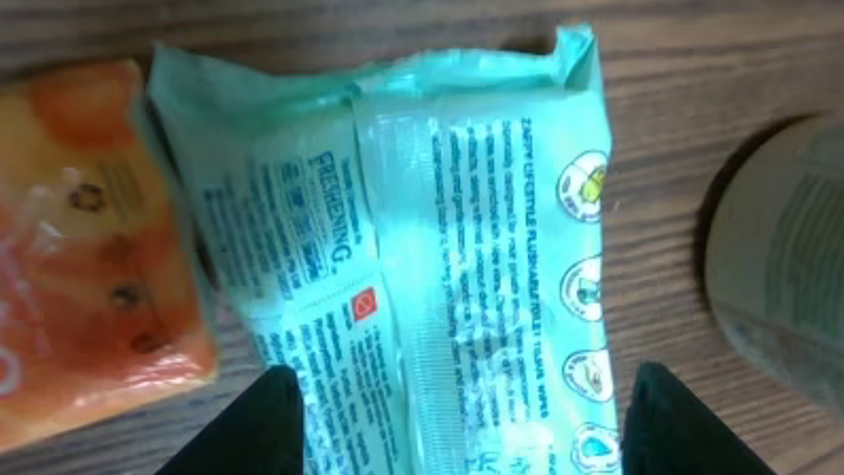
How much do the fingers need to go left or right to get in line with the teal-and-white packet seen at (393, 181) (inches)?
0.4 left
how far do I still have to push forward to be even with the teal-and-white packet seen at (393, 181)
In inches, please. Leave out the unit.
1.5
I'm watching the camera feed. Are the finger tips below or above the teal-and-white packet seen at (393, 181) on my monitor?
below
